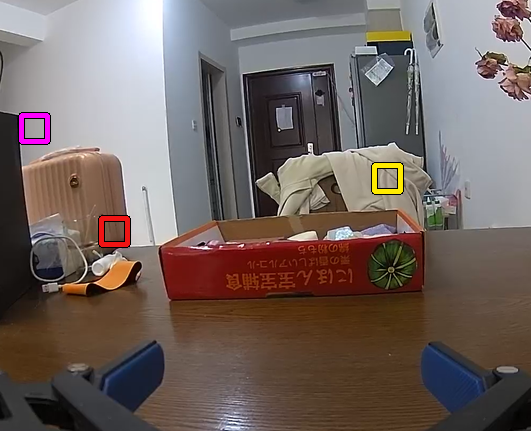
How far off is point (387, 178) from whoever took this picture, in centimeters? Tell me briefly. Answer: It's about 126.1 cm away.
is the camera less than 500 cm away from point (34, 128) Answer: yes
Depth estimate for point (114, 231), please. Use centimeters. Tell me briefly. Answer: It's 82.5 cm away.
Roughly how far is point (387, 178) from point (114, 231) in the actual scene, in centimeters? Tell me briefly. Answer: Around 86.8 cm.
